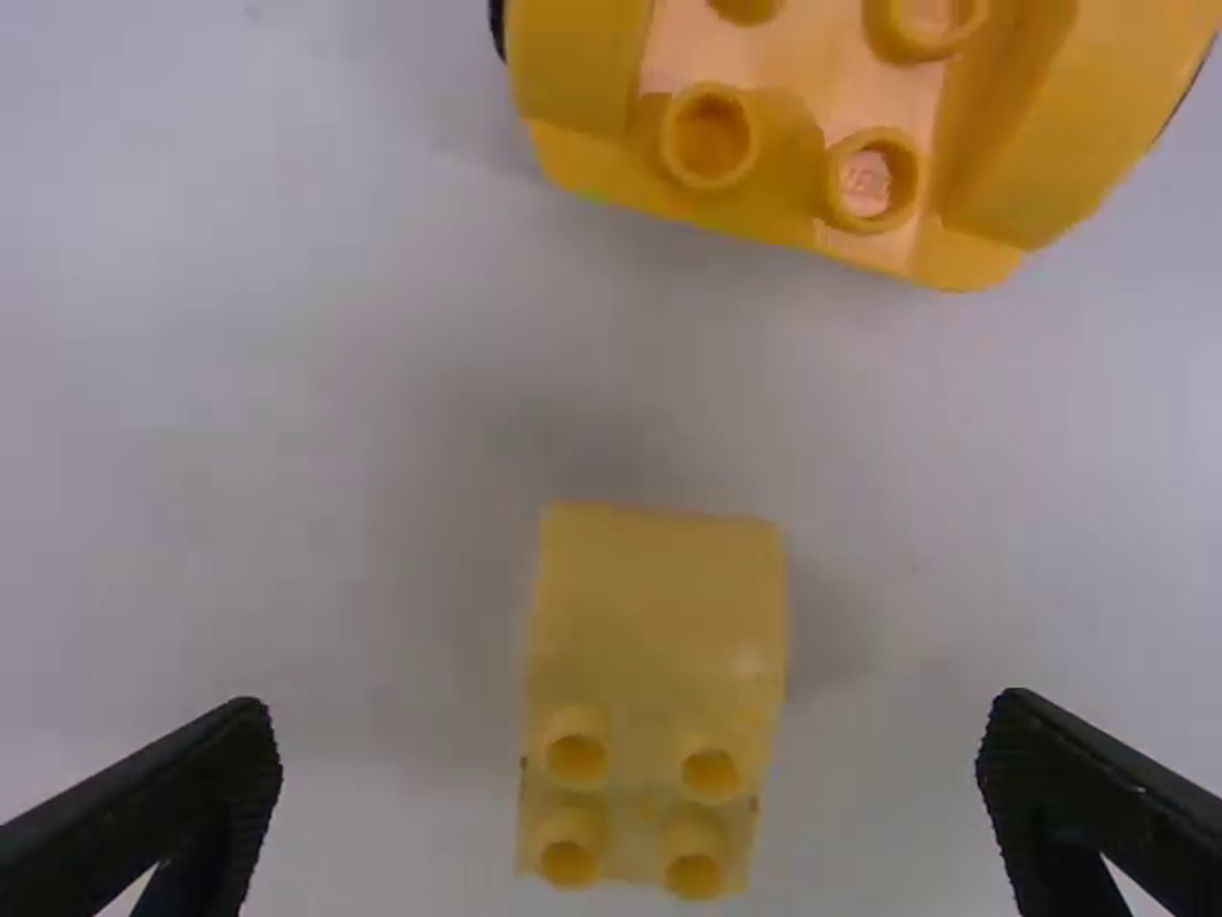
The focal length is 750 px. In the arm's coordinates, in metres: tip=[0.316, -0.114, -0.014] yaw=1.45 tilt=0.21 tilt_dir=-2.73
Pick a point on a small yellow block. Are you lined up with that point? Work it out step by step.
Small yellow block: at (653, 690)
Spot straight below the gripper: (631, 736)
Gap right in the picture ≈ 0.003 m
Gap up in the picture ≈ 0.011 m
Picture right, in the arm's axes = (cos(yaw), sin(yaw)) = (cos(1.45), sin(1.45)) = (0.121, 0.993)
Picture up, in the arm's axes = (-sin(yaw), cos(yaw)) = (-0.993, 0.121)
Move = gap right · picture right + gap up · picture up = 0.003 · (0.121, 0.993) + 0.011 · (-0.993, 0.121) = (-0.011, 0.004) m
Target = tip + move = (0.316, -0.114) + (-0.011, 0.004) = (0.305, -0.110) m
Length of the move = √((-0.011)² + 0.004²) = 0.012 m
Lined up (within 0.02 m)? 0.012 < 0.02, so yes
